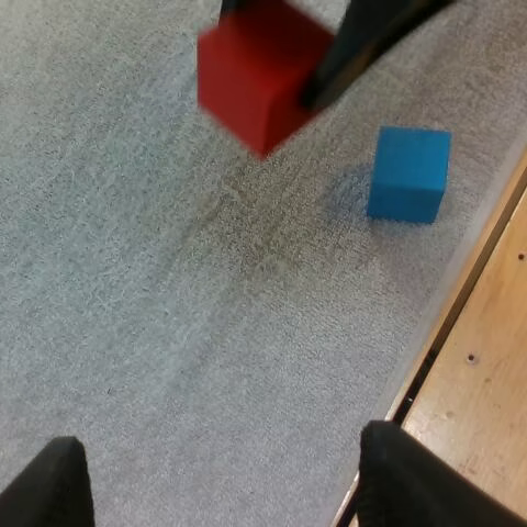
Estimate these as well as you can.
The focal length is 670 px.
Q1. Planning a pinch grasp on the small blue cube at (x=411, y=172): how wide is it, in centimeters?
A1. I'd put it at 4.1 centimeters.

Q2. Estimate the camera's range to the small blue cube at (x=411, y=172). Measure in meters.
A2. About 0.379 meters.

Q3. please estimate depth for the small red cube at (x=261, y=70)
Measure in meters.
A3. The depth is 0.237 meters.

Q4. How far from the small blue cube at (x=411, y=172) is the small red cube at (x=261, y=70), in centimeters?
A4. Best guess: 17.4 centimeters.

